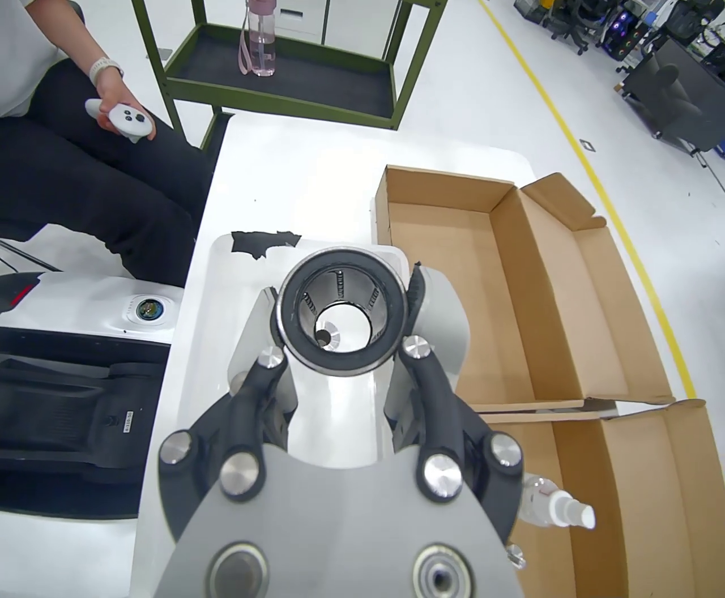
I need to know which is nearer the camera, the green metal shelf located at x=283, y=84 or pixel x=192, y=270.

Pixel x=192, y=270.

How far does the camera sit from the pink bottle located at x=257, y=39? Answer in cm.

75.0 centimeters.

Find the distance between the green metal shelf located at x=283, y=84 and the pink bottle located at x=257, y=39. Answer in cm.

13.1 centimeters.

Which object has the greater depth, pixel x=463, y=275 or pixel x=132, y=438?

Pixel x=132, y=438.

What is the distance between the camera and pixel x=69, y=177? Answer in cm.

41.7 centimeters.

Of the two, pixel x=272, y=54 and pixel x=580, y=183, which is closest to the camera?

Pixel x=272, y=54.

Estimate how far from the lens pixel x=514, y=170 is. Answer in cm.

52.4 centimeters.

